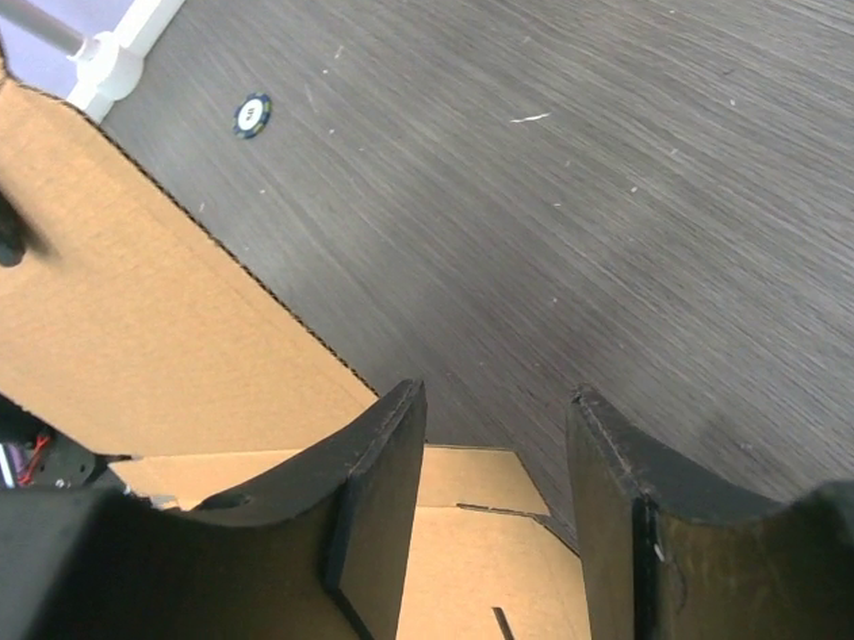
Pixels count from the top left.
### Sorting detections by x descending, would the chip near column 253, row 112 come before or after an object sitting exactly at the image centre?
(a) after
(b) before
a

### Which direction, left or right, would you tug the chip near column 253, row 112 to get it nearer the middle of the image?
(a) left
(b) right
b

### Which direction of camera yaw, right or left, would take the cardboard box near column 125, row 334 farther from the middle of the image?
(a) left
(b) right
b

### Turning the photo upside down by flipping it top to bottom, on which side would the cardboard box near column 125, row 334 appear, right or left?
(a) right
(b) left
b

